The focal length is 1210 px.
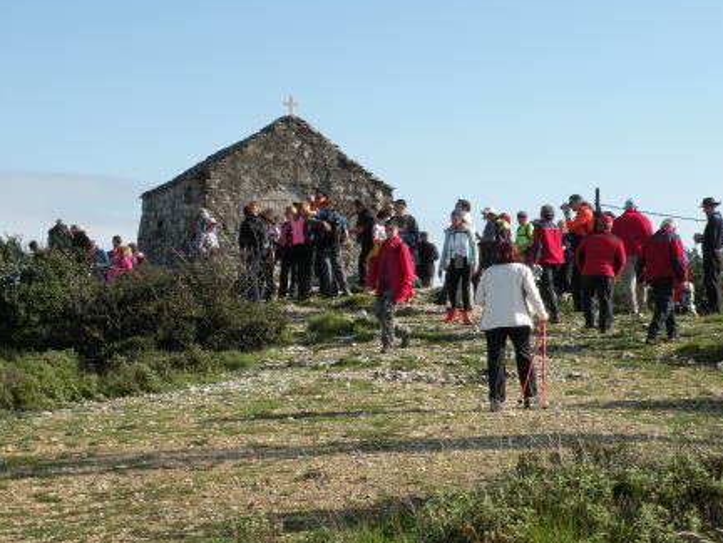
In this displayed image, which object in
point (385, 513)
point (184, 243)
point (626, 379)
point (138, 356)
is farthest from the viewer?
point (184, 243)

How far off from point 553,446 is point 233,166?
2440 centimetres

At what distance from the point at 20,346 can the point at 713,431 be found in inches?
511

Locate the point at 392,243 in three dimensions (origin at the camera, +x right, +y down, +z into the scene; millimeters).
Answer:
(475, -422, 18495)

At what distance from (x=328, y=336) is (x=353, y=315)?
2217 millimetres

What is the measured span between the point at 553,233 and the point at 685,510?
15.6m

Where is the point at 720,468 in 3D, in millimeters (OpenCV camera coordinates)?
(2089, 1144, 6942)

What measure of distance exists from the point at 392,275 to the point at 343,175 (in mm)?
16464

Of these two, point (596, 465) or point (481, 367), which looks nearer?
point (596, 465)

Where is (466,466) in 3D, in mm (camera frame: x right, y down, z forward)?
(870, 1622, 9987)

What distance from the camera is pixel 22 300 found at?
67.1 feet

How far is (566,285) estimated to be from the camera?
25515mm

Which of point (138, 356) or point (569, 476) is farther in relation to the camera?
point (138, 356)

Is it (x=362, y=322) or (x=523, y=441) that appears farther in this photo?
(x=362, y=322)

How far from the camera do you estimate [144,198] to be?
3720 cm

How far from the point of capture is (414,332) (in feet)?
71.7

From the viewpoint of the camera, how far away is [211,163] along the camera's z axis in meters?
33.5

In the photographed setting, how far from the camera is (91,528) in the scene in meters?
8.80

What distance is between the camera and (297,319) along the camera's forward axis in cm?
2449

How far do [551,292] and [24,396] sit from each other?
31.6ft

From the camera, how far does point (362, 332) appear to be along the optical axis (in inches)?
869

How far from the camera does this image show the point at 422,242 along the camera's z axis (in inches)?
1184

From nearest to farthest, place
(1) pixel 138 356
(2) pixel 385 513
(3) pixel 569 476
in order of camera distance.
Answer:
(3) pixel 569 476 < (2) pixel 385 513 < (1) pixel 138 356
